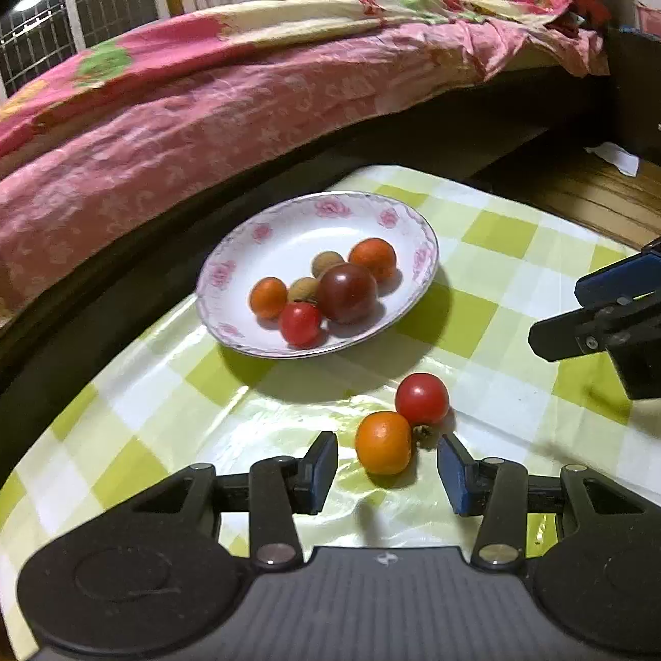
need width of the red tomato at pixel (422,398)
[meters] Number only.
0.03
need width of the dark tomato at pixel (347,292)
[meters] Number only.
0.04
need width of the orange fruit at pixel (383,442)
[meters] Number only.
0.03
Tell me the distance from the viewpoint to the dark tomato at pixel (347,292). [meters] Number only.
0.23
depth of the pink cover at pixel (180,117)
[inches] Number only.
9
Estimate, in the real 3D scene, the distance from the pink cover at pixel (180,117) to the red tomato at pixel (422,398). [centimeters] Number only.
30
